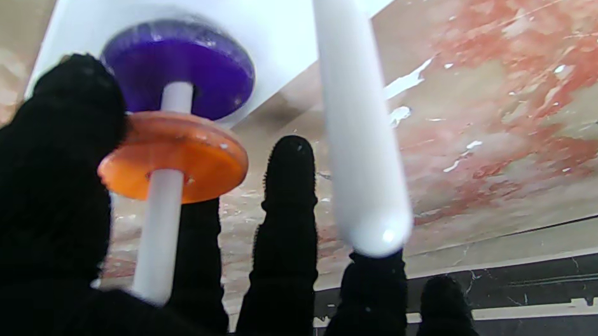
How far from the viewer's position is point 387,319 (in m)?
0.130

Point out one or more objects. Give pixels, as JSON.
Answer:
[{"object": "purple ring", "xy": [180, 66]}]

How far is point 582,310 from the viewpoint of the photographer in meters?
0.381

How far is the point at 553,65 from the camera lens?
0.186 meters

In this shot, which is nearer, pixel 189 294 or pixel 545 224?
pixel 189 294

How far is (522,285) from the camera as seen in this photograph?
0.431 meters

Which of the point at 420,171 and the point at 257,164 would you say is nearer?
the point at 257,164

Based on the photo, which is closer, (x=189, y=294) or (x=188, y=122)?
(x=188, y=122)

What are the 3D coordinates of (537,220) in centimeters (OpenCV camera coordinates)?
(27.1, 6.1, 42.7)

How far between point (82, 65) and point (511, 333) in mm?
484

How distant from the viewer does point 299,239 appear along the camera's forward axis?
13.2 cm

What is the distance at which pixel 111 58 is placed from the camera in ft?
0.405

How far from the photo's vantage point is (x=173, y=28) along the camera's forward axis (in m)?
0.120

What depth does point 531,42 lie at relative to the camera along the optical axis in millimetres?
170

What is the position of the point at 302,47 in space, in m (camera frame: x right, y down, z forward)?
(0.001, -0.050, 0.147)

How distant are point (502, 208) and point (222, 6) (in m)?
0.354

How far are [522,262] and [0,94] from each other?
53.3cm

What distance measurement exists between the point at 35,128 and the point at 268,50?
0.100m
